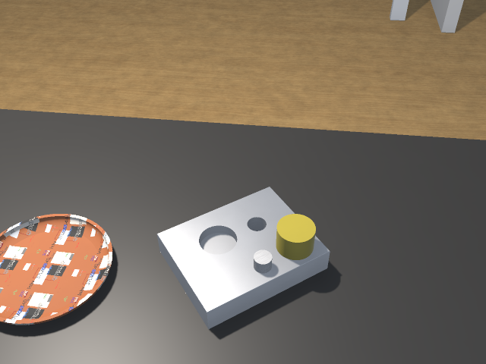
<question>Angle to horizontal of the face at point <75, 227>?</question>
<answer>25°</answer>
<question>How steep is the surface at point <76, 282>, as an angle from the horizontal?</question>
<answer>0°</answer>
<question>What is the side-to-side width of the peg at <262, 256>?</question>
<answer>2.3cm</answer>
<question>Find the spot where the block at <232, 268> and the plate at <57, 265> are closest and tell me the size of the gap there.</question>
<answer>6.3cm</answer>
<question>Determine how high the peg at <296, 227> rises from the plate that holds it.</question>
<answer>3.5cm</answer>
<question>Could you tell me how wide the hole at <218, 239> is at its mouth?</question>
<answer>5.1cm</answer>
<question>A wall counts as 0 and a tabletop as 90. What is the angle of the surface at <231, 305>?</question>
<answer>0°</answer>
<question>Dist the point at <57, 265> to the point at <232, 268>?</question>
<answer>24.5cm</answer>
